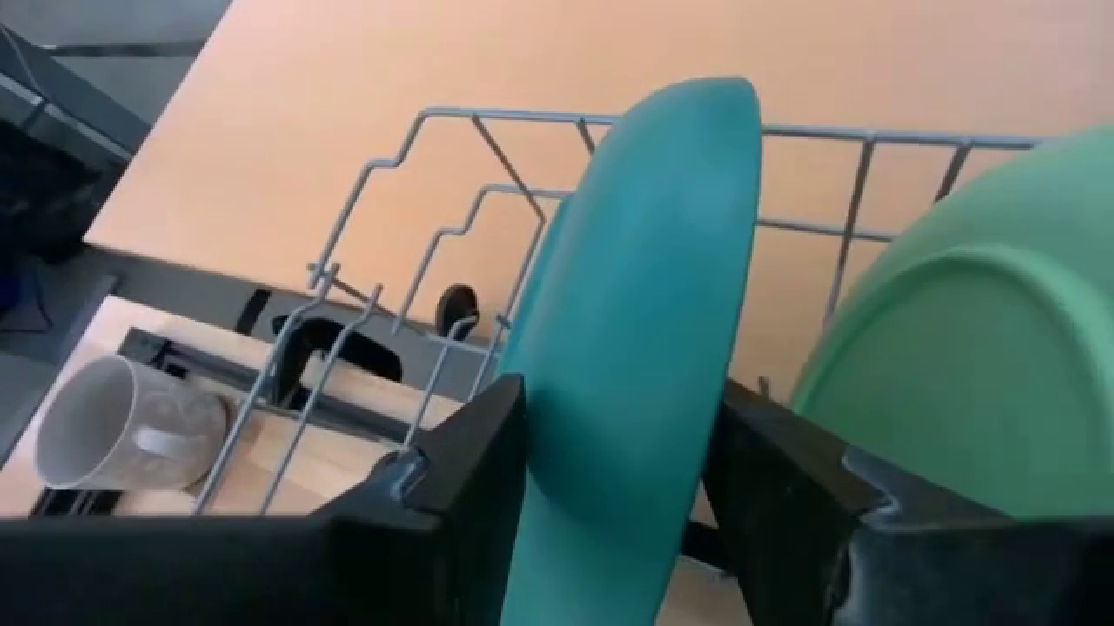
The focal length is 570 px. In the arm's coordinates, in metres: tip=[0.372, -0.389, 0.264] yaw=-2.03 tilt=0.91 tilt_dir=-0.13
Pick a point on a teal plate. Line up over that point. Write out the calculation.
Teal plate: at (636, 332)
Where the gripper would land: (610, 408)
Gap right in the picture ≈ 0.011 m
Gap up in the picture ≈ 0.004 m
Picture right, in the arm's axes = (cos(yaw), sin(yaw)) = (cos(-2.03), sin(-2.03)) = (-0.443, -0.896)
Picture up, in the arm's axes = (-sin(yaw), cos(yaw)) = (0.896, -0.443)
Move = gap right × picture right + gap up × picture up = 0.011 × (-0.443, -0.896) + 0.004 × (0.896, -0.443) = (-0.001, -0.012) m
Target = tip + move = (0.372, -0.389) + (-0.001, -0.012) = (0.371, -0.401) m
Length of the move = √((-0.001)² + (-0.012)²) = 0.012 m
Lined up before moving (within 0.02 m)? 0.012 < 0.02, so yes
